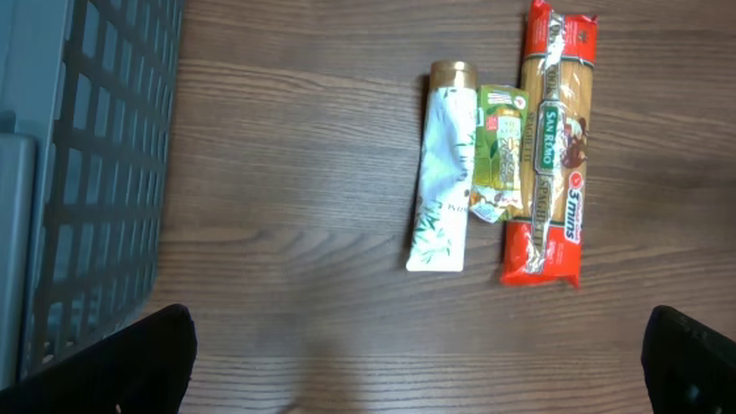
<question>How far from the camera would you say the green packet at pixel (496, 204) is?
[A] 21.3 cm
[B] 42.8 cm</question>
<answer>[B] 42.8 cm</answer>
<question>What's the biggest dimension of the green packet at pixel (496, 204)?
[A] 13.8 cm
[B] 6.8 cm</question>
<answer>[A] 13.8 cm</answer>
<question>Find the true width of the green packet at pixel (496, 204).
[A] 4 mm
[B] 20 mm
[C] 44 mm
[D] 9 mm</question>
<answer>[C] 44 mm</answer>
